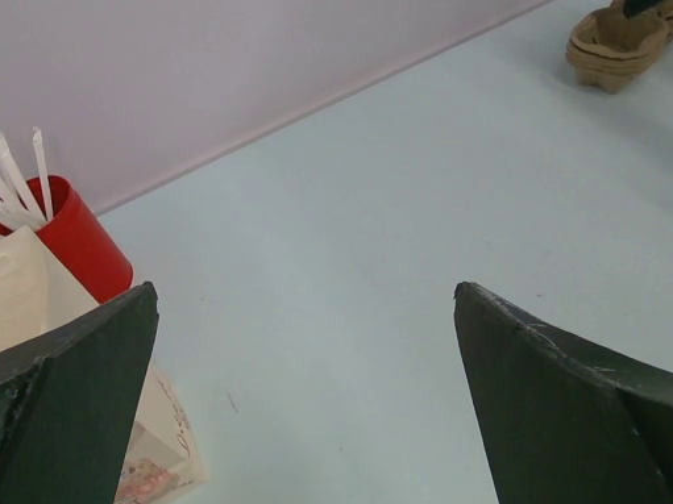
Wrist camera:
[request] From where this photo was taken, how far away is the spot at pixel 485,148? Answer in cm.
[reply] 69.8 cm
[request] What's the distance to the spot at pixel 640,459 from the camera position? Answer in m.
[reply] 0.069 m
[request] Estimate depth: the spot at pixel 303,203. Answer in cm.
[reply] 69.1 cm
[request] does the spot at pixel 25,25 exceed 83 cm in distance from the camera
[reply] No
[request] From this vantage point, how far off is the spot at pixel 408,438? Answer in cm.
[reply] 47.6 cm
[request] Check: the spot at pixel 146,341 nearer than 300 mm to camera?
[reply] Yes
